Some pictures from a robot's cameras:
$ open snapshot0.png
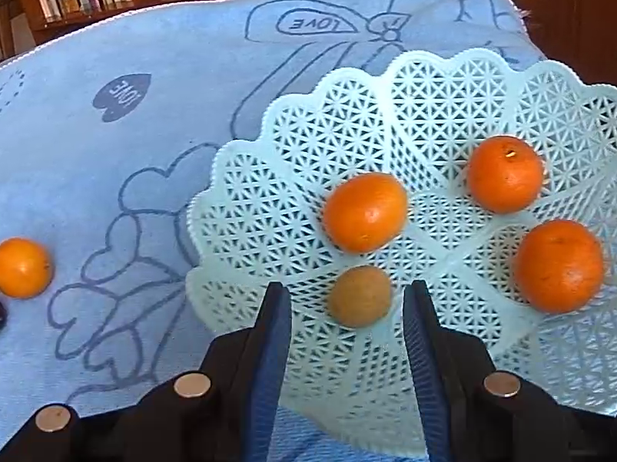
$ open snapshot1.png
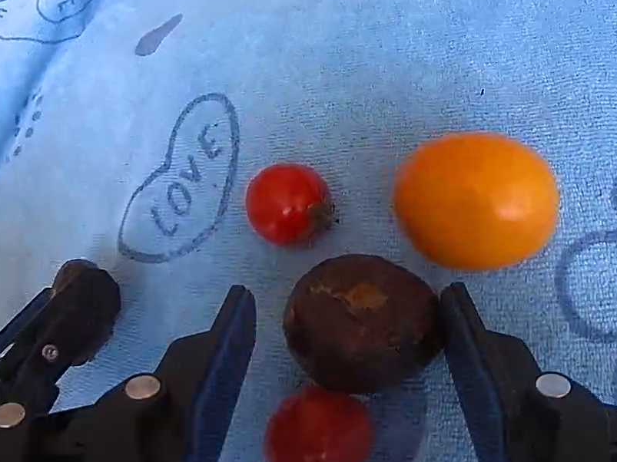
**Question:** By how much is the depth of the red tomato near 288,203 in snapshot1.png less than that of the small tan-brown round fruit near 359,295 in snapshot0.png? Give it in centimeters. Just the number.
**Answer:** 4.5

